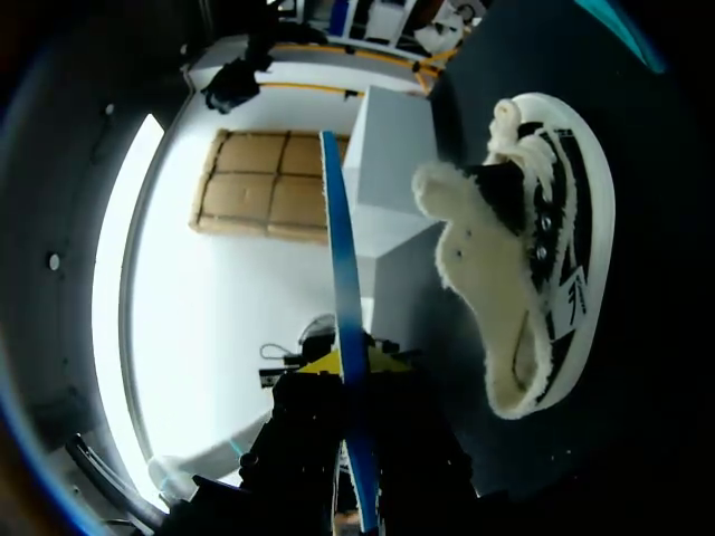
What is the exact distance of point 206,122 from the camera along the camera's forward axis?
4.866ft

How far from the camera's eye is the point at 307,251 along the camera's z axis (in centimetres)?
153.0

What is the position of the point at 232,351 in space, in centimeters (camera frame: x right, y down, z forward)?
(-83.3, 57.7, 136.0)

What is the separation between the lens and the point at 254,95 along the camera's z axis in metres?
1.034

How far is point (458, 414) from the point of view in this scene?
23.7 cm

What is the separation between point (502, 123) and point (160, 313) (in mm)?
1985

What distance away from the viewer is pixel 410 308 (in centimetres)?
44.6

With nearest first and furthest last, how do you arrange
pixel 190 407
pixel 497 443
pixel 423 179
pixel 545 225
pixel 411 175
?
1. pixel 545 225
2. pixel 423 179
3. pixel 497 443
4. pixel 411 175
5. pixel 190 407

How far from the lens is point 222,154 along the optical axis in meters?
1.401

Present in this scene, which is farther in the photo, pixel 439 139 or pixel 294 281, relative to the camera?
pixel 294 281

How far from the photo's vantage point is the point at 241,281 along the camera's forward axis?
1434 mm

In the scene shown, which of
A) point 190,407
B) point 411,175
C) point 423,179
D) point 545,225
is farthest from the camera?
point 190,407

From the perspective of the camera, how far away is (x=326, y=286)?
60.06 inches

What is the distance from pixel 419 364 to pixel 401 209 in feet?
0.854

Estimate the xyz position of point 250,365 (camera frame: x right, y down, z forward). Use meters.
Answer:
(-0.710, 0.671, 1.369)

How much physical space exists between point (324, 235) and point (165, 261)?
1224mm

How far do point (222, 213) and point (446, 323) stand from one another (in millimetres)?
1507

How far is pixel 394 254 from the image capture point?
574mm

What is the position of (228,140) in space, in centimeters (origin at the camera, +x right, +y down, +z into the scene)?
(-97.7, -94.9, 142.4)

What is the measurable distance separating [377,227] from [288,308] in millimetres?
1180

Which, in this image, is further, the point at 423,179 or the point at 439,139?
the point at 439,139

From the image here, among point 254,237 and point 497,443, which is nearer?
point 497,443

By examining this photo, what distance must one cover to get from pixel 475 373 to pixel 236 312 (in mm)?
1508
